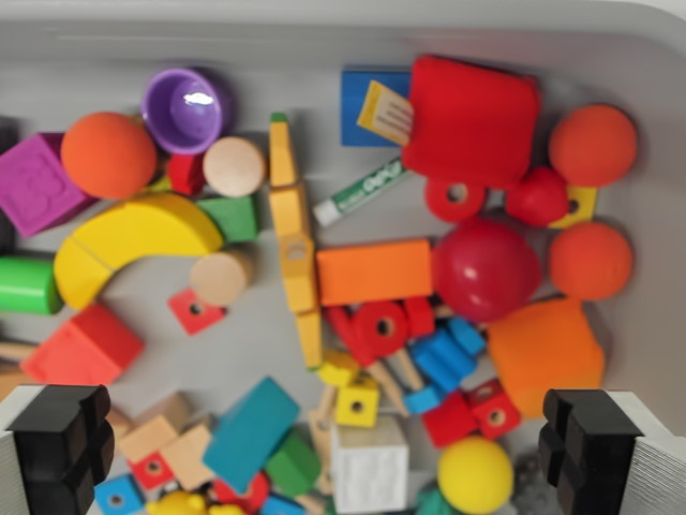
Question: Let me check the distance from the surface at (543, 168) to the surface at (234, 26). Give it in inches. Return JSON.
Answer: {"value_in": 9.7}

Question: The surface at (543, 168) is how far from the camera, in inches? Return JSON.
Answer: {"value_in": 16.3}

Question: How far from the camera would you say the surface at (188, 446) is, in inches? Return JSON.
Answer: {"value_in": 17.9}

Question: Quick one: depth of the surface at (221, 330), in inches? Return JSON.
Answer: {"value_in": 18.1}

